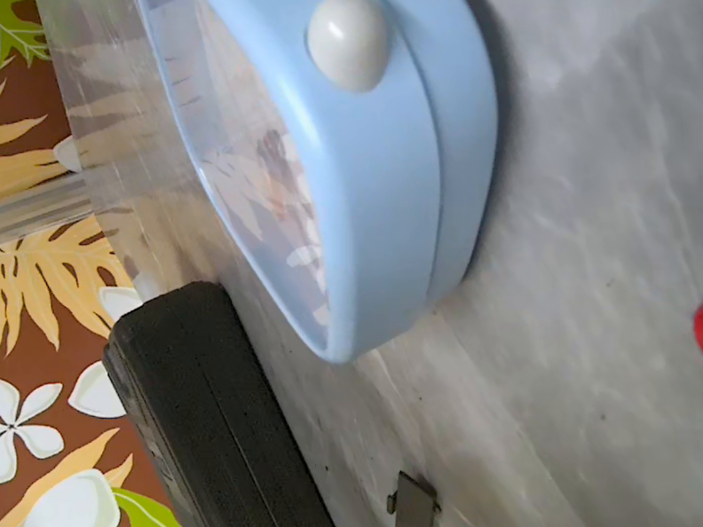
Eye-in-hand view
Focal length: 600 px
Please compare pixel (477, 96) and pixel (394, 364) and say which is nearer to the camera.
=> Pixel (477, 96).
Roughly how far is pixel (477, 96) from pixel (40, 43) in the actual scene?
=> 615 millimeters.
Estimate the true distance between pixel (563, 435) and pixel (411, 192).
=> 79 millimeters.
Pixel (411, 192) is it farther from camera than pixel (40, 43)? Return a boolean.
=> False
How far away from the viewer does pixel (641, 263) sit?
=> 108 millimeters.
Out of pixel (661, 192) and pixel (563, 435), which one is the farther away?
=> Pixel (563, 435).
